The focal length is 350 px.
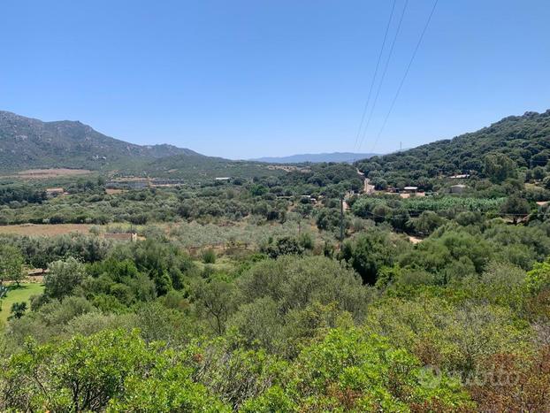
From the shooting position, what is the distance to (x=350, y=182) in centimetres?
7719

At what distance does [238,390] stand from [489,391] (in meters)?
4.66

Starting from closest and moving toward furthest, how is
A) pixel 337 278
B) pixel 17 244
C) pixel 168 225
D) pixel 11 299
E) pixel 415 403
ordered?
pixel 415 403 → pixel 337 278 → pixel 11 299 → pixel 17 244 → pixel 168 225

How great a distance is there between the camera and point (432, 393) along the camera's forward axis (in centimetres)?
538

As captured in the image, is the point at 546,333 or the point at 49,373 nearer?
the point at 49,373

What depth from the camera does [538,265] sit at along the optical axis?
55.5 ft

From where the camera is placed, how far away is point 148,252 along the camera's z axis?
111ft

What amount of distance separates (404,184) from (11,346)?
68.7m

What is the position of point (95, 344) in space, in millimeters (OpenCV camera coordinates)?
(-3431, 2643, 6738)

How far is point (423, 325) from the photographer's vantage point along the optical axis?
400 inches

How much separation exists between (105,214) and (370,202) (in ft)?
151

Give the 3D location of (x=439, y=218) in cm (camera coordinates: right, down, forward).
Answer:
(2110, 158, 4500)

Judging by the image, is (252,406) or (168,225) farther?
(168,225)

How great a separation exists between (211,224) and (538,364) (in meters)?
55.5

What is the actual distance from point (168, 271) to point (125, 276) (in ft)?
16.5

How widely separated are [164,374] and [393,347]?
200 inches

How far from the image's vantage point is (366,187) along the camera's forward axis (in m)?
74.3

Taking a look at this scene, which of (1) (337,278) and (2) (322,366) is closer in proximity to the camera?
(2) (322,366)

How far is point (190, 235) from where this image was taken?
51.2 metres

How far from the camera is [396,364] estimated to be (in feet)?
20.9

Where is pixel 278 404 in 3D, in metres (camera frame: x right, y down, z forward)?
(0.05, 3.00, 5.32)

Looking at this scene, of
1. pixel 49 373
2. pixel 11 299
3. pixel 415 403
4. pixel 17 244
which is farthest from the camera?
pixel 17 244

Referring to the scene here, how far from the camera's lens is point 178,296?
2847cm
